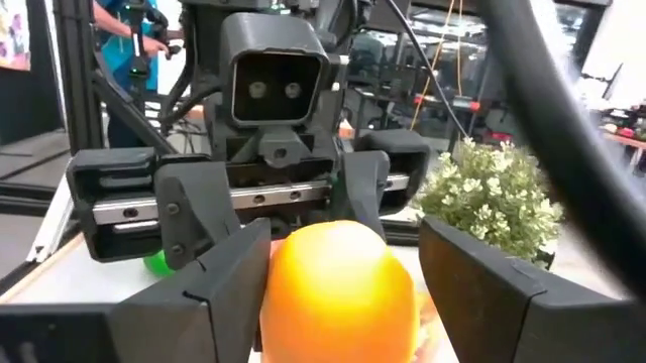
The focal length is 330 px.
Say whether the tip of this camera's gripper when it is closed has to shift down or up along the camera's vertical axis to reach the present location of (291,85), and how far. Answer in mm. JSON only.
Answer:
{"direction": "up", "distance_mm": 64}

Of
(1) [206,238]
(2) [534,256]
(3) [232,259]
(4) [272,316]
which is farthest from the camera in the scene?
(2) [534,256]

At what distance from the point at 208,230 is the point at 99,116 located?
1.517 ft

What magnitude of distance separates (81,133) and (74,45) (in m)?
0.12

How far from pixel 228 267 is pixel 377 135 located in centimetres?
13.8

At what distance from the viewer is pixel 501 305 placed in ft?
0.22

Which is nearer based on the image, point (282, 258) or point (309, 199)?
point (282, 258)

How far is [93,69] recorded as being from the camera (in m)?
0.45

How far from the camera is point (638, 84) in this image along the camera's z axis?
3.04 m

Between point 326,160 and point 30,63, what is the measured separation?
3803 mm

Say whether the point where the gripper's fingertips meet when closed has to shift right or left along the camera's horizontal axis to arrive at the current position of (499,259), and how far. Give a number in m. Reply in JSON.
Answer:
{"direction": "right", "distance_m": 0.030}

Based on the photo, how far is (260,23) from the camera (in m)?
0.15

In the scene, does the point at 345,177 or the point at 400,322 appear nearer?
the point at 400,322

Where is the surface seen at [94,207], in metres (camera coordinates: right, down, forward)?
(-0.102, 0.013, 0.147)

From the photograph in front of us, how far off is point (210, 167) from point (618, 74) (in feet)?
14.34

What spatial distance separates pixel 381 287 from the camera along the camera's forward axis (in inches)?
3.60

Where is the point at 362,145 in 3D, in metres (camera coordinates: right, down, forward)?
(0.024, -0.019, 0.190)

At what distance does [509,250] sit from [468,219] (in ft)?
0.19

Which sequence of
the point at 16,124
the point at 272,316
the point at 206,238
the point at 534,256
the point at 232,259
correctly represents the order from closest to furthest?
the point at 232,259
the point at 272,316
the point at 206,238
the point at 534,256
the point at 16,124

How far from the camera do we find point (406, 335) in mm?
94

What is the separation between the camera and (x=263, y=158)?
171mm

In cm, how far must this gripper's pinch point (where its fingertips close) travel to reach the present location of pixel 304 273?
2.5

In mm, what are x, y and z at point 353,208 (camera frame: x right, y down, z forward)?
(15, 14, 150)

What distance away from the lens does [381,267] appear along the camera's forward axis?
94 mm

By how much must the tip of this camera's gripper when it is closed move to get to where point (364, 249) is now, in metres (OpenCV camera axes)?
(0.002, 0.003, -0.012)

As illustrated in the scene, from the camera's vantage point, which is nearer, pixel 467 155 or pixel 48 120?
pixel 467 155

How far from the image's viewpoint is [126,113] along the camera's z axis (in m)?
0.48
